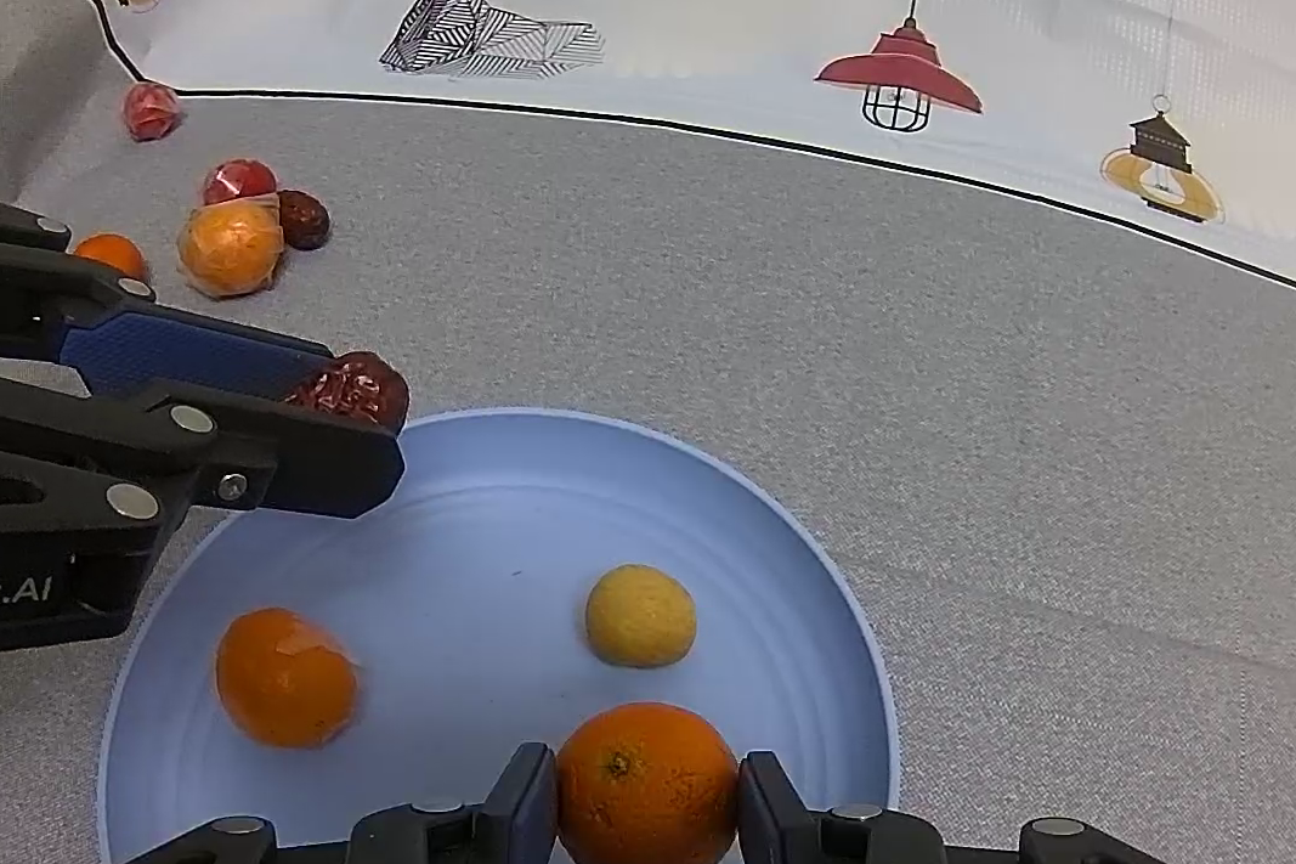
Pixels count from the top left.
Question: Towing the small yellow fruit near (x=640, y=616) and the orange near (x=646, y=781) away from the lens together, is the small yellow fruit near (x=640, y=616) the trailing one?
[A] yes
[B] no
Answer: [B]

Question: Would the small yellow fruit near (x=640, y=616) need a longer hook than the orange near (x=646, y=781) to pull it in to the camera?
[A] yes
[B] no
Answer: [A]

